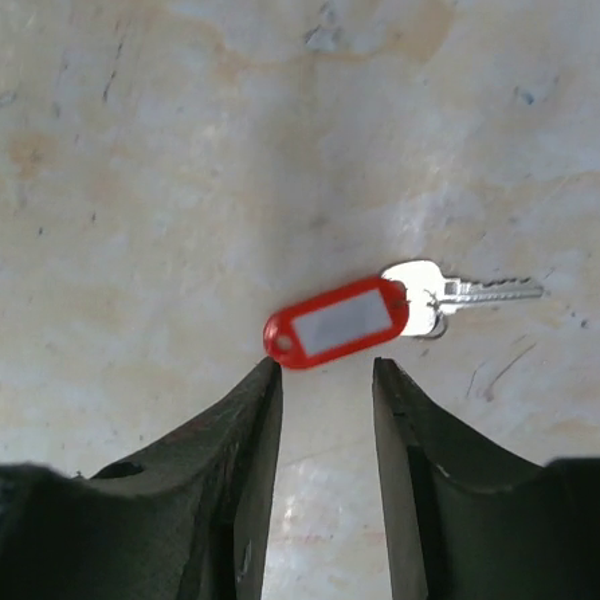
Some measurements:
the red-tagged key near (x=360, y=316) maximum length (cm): 4.8
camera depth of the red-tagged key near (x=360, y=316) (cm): 16.9
